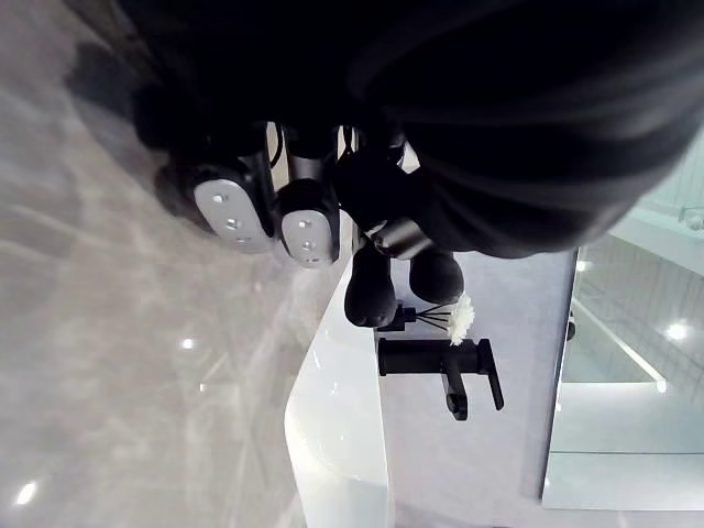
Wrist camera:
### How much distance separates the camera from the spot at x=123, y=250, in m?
Estimated at 0.084 m.

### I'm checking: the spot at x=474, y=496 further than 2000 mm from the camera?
no

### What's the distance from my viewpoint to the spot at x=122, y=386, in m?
Maybe 0.084 m.

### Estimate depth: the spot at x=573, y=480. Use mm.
The spot at x=573, y=480 sits about 758 mm away.

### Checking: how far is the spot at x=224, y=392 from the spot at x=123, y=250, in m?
Around 0.077 m, point to point.

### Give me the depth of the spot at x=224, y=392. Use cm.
Looks like 13.9 cm.

